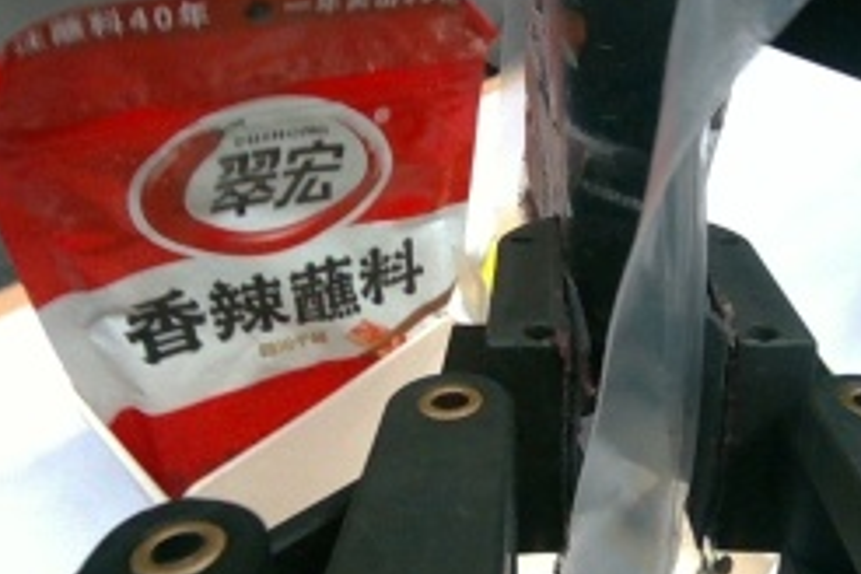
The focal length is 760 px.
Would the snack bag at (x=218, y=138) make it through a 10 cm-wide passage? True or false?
false
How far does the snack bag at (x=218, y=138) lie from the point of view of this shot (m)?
0.239 m
